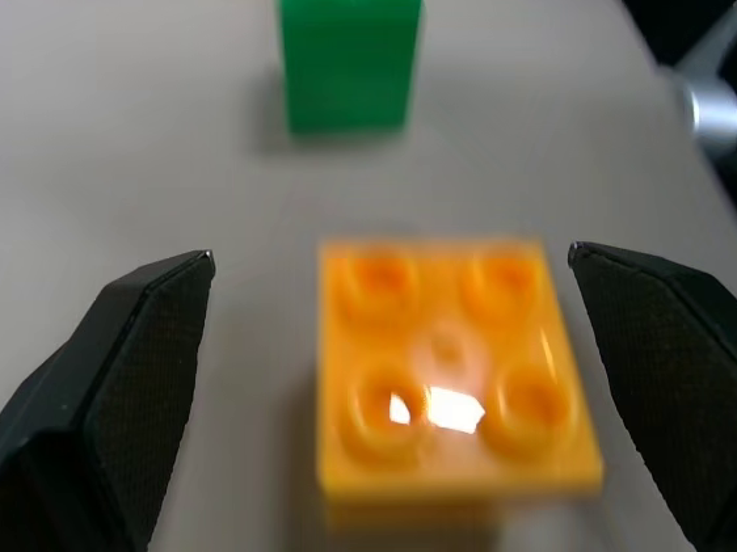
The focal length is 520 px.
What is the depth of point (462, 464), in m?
0.065
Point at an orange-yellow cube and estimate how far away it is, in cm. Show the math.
Pixel: (454, 407)
Edge pixels: (319, 377), (577, 377)
Size in pixels = 577 - 319 = 258 px
True size: about 3.4 cm
Depth = focal length * true size / size in pixels = 520 * 3.4 / 258 = 6.9 cm
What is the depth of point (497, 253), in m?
0.078
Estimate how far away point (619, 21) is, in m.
0.175
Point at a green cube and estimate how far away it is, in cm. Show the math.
Pixel: (352, 0)
Edge pixels: (282, 32), (417, 25)
Size in pixels = sqrt((417 - 282)^2 + (32 - 25)^2) = 135 px
True size: about 2.9 cm
Depth = focal length * true size / size in pixels = 520 * 2.9 / 135 = 11.2 cm
